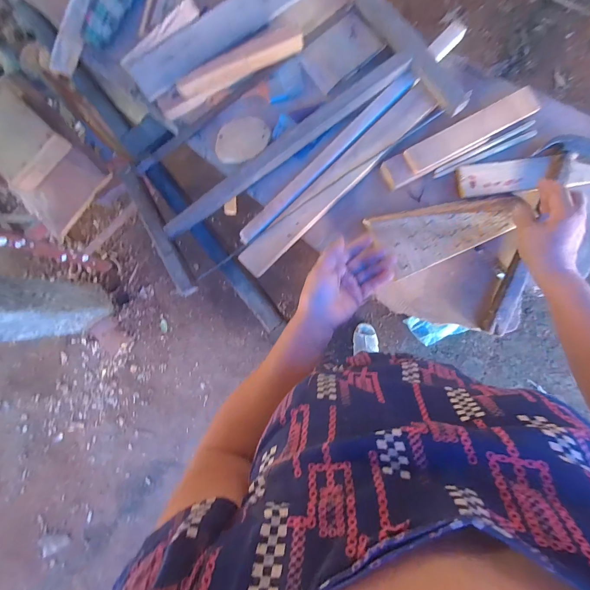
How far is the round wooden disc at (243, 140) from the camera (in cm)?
56.0
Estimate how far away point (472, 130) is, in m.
0.478
